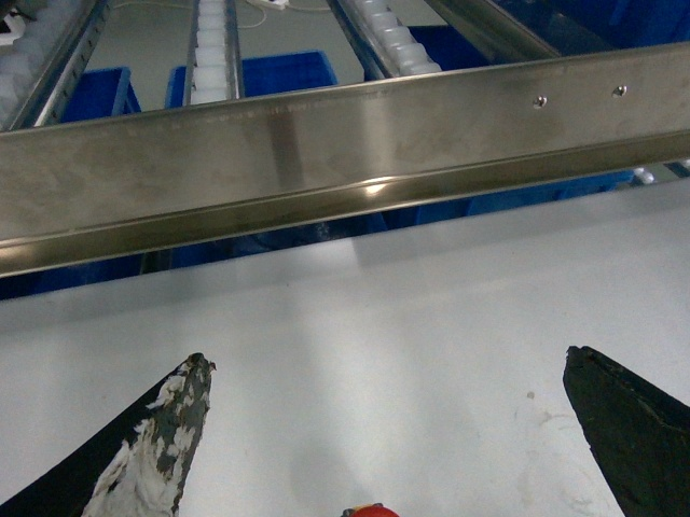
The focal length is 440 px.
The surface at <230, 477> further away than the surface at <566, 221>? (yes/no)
No.
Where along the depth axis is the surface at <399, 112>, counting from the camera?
The camera is 25.1 cm from the surface at <399, 112>.
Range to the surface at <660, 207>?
Maybe 42.2 cm.
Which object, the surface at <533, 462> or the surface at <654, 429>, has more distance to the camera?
Probably the surface at <533, 462>.
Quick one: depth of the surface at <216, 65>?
The depth is 33.2 cm.
